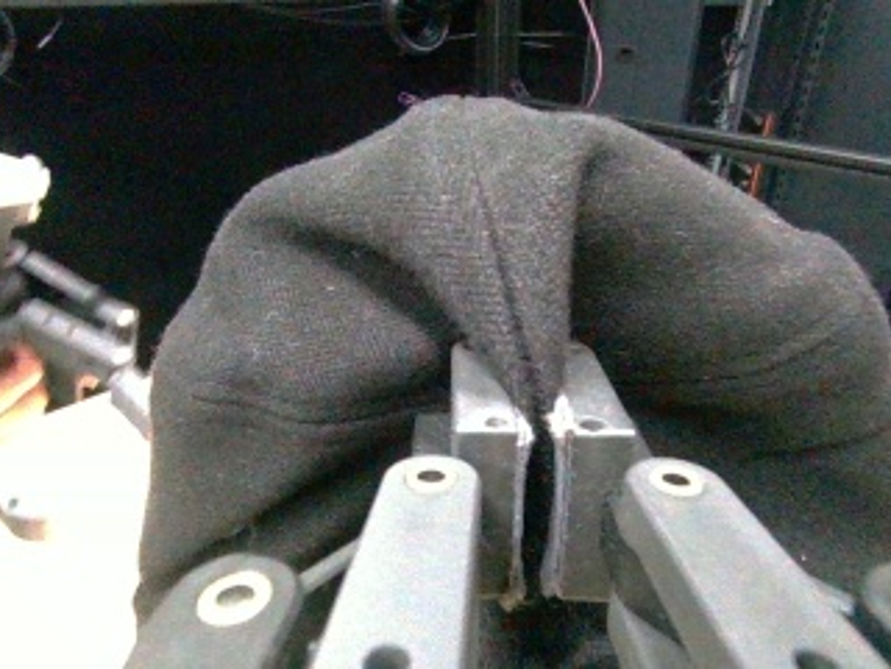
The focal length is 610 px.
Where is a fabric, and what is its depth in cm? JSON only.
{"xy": [508, 229], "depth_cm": 8.6}
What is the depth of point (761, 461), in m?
0.105
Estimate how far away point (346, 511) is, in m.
0.099
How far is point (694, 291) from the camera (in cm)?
9.4
